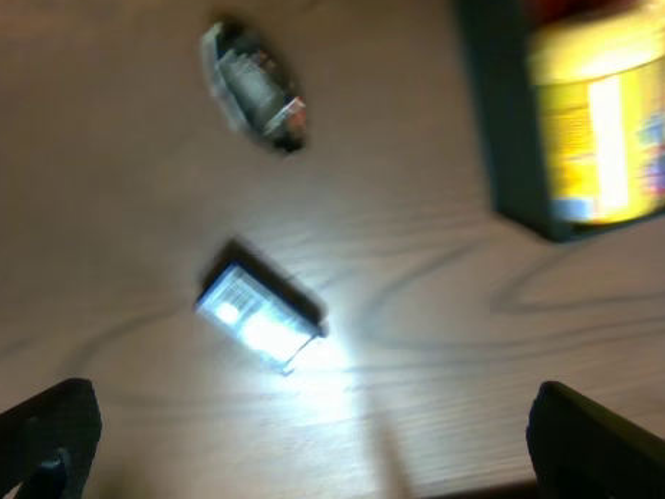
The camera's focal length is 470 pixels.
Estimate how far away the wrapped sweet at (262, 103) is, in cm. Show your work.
Actual size ≈ 7.9 cm
Opposite edges: (213, 24), (293, 152)
Apparent size = sqrt((293 - 213)^2 + (152 - 24)^2) = 151 px
Depth = focal length * actual size / apparent size = 470 * 7.9 / 151 = 24.6 cm
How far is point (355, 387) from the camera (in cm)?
33.0
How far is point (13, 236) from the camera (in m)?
0.293
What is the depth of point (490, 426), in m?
0.343
